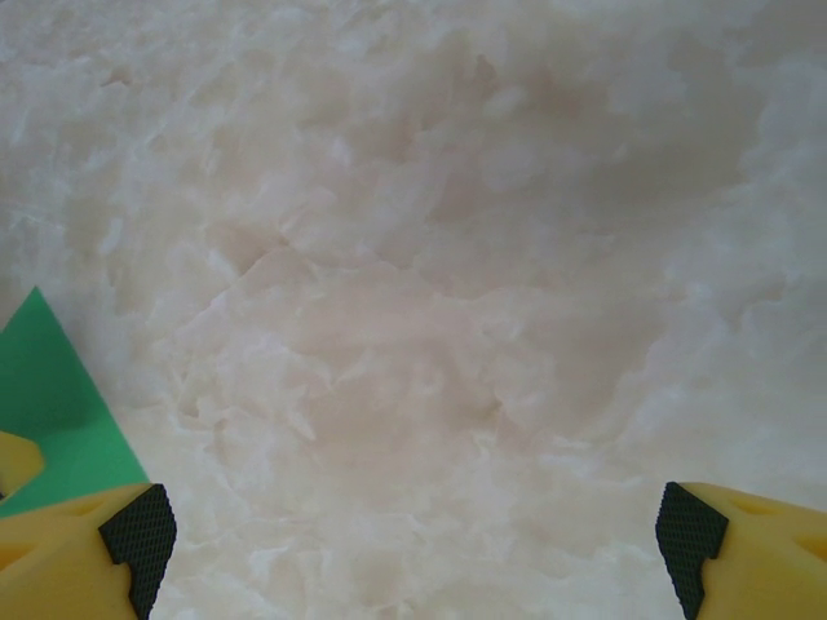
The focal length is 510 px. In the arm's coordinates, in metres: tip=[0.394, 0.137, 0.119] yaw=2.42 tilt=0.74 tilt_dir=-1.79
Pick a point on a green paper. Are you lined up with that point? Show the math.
Green paper: at (53, 406)
Spot straight below the gripper: (531, 457)
Offset right in the picture ≈ -0.279 m
Offset up in the picture ≈ 0.021 m
Picture right, in the arm's axes = (cos(yaw), sin(yaw)) = (cos(2.42), sin(2.42)) = (-0.751, 0.661)
Picture up, in the arm's axes = (-sin(yaw), cos(yaw)) = (-0.661, -0.751)
Move = offset right × picture right + offset up × picture up = -0.279 × (-0.751, 0.661) + 0.021 × (-0.661, -0.751) = (0.196, -0.200) m
Goal = tip + move = (0.394, 0.137) + (0.196, -0.200) = (0.590, -0.063) m
Length of the move = √(0.196² + (-0.200)²) = 0.280 m
Lined up (within 0.02 m)? 0.280 ≥ 0.02, so no
